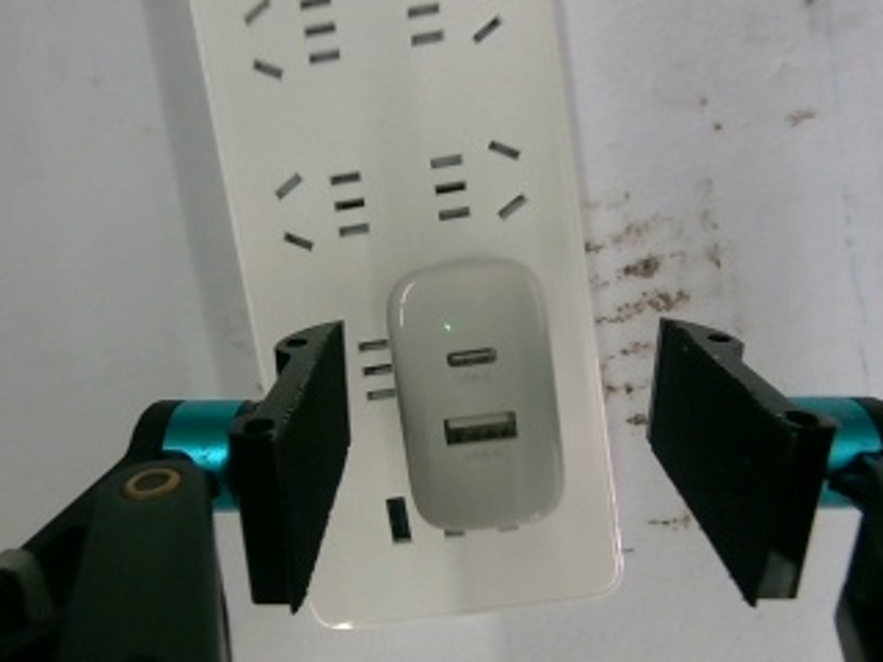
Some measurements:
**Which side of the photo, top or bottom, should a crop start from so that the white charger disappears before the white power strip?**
Bottom.

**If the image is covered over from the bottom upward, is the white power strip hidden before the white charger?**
No.

